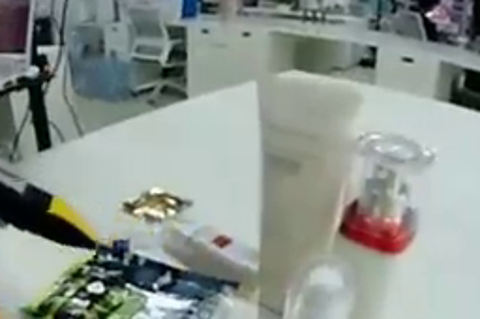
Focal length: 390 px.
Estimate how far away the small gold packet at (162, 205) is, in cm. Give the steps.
Physical span: about 8.3 cm
Edge pixels: (120, 205), (190, 205)
Span in the image = 190 - 120 = 70 px
Depth = focal length * physical span / span in the image = 390 * 8.3 / 70 = 46.2 cm
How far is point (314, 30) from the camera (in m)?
2.580
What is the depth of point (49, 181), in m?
0.506
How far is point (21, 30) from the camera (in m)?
0.530
